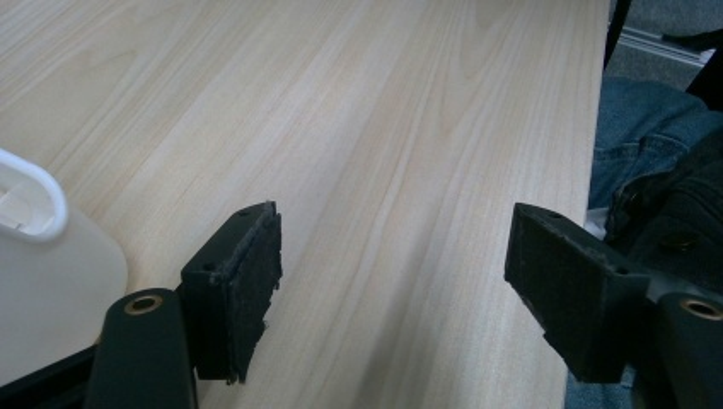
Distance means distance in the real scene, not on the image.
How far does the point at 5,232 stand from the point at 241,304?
0.069m

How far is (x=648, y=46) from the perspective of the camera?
1174mm

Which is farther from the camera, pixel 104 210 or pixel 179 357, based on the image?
pixel 104 210

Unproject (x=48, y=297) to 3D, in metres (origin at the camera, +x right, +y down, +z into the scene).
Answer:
(-0.095, 0.028, 0.111)

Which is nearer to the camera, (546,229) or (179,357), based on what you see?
(179,357)

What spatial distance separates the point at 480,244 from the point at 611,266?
8.5 centimetres

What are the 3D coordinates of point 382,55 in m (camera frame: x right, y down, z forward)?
(0.011, -0.081, 0.199)

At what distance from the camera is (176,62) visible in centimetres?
19.1

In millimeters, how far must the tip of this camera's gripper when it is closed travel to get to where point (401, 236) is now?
41

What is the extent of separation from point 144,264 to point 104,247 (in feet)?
0.056

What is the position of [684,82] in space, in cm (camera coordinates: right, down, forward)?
(97.3, -36.9, 110.7)

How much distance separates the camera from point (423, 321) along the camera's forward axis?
13.9cm

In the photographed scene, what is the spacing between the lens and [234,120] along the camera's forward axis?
0.579 ft

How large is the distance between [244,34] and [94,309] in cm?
15.2

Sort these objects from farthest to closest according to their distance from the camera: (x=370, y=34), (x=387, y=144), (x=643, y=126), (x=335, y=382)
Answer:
(x=643, y=126)
(x=370, y=34)
(x=387, y=144)
(x=335, y=382)

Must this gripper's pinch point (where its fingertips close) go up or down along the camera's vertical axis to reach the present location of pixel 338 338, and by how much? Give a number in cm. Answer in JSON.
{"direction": "down", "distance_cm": 4.1}

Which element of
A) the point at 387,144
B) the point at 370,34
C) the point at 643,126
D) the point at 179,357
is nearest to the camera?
the point at 179,357

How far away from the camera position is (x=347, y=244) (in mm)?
151

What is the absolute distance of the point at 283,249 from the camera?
0.149 m

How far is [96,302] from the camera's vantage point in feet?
0.424

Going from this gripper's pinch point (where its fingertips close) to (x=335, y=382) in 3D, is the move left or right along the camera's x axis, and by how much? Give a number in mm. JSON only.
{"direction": "left", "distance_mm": 19}

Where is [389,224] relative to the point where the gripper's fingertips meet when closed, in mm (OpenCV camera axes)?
(2, 1, 43)

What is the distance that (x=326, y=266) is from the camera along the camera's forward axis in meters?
0.147

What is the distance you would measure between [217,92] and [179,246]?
0.264ft

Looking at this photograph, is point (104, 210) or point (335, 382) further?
point (104, 210)

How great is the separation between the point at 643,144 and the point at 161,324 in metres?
0.331

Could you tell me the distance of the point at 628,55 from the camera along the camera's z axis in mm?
1154
